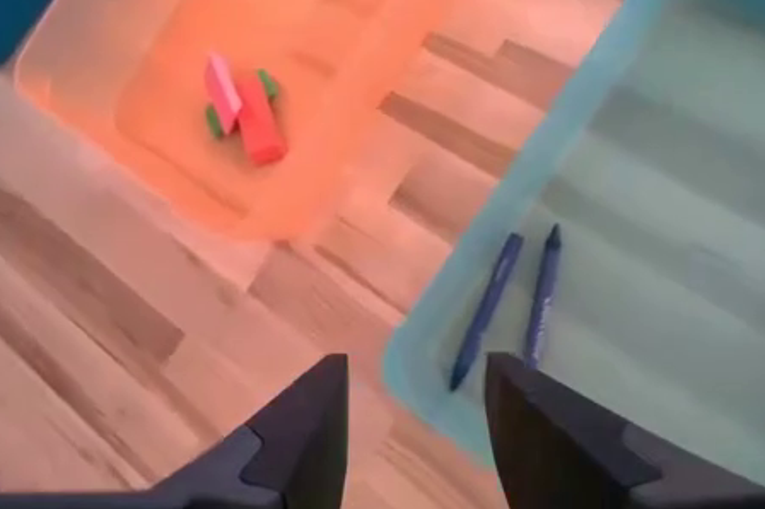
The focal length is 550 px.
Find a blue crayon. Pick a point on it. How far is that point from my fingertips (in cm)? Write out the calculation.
Where the fingertips would meet: pixel (425, 374), depth ≈ 10.9 cm
Blue crayon: pixel (509, 253), depth ≈ 29.1 cm
Forward = object depth - fingertip depth = 29.1 - 10.9 = 18.2 cm
Right of the fingertips ≈ 6.2 cm
Down from the fingertips ≈ -3.3 cm
Distance = sqrt(forward^2 + right^2 + down^2) = sqrt(18.2^2 + 6.2^2 + (-3.3)^2) = 19.5 cm
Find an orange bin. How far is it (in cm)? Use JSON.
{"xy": [328, 29], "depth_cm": 34.1}
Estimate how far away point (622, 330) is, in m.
0.279
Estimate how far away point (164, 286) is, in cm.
35.1
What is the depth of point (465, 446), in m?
0.294
